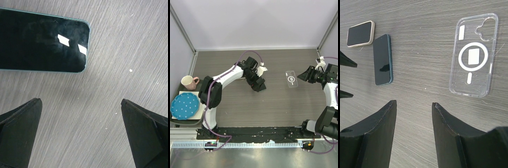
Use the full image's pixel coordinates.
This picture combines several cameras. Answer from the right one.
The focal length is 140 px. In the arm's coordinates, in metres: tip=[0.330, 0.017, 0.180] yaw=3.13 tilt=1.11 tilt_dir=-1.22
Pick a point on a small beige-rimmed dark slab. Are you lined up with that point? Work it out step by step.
Small beige-rimmed dark slab: at (360, 34)
Going straight down, the gripper lands at: (464, 105)
Error right in the image ≈ -0.340 m
Error up in the image ≈ 0.243 m
Image right, in the arm's axes = (cos(yaw), sin(yaw)) = (cos(3.13), sin(3.13)) = (-1.000, 0.012)
Image up, in the arm's axes = (-sin(yaw), cos(yaw)) = (-0.012, -1.000)
Move = error right × image right + error up × image up = -0.340 × (-1.000, 0.012) + 0.243 × (-0.012, -1.000) = (0.337, -0.247) m
Goal = tip + move = (0.330, 0.017) + (0.337, -0.247) = (0.667, -0.230) m
Distance to move = √(0.337² + (-0.247)²) = 0.418 m
Lined up (within 0.02 m)? 0.418 ≥ 0.02, so no
